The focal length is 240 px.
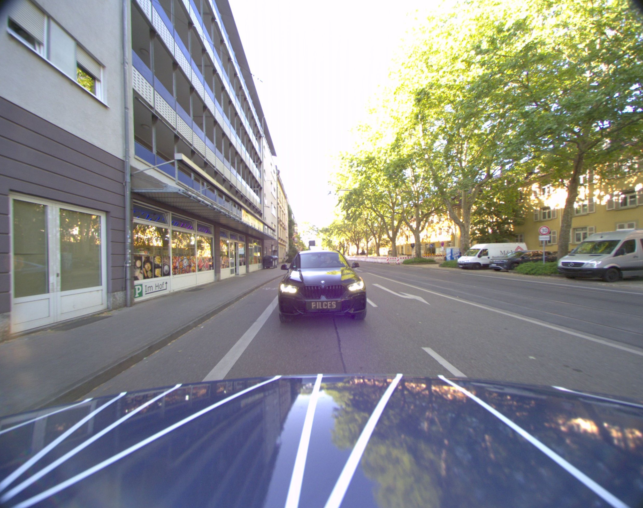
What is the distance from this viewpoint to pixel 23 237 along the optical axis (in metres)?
4.19

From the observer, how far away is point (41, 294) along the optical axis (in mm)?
4378

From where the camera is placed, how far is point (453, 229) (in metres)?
45.2

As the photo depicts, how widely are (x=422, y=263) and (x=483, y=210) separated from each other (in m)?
10.1

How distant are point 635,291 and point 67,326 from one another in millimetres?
18828

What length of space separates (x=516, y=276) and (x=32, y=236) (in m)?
21.9

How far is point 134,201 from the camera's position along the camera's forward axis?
21.8ft

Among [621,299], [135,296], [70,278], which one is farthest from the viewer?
[621,299]

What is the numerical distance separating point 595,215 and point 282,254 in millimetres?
39375

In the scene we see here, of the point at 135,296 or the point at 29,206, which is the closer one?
the point at 29,206

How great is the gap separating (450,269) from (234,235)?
1979cm

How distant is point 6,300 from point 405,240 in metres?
70.8

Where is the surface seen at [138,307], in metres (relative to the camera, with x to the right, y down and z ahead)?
(-5.28, 1.54, 6.73)

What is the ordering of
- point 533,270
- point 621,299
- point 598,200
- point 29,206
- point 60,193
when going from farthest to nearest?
point 598,200
point 533,270
point 621,299
point 60,193
point 29,206

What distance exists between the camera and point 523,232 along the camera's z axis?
1222 inches

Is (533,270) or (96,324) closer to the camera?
(96,324)

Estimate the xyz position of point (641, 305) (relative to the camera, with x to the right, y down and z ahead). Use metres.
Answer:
(9.13, 1.48, 6.73)

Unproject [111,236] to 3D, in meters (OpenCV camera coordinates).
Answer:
(-5.27, -0.44, 5.88)

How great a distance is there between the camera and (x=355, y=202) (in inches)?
1472

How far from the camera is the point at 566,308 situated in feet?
21.6

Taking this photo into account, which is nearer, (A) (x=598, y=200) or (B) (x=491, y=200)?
(A) (x=598, y=200)

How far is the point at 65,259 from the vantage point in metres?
4.91

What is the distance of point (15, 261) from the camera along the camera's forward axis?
405 centimetres
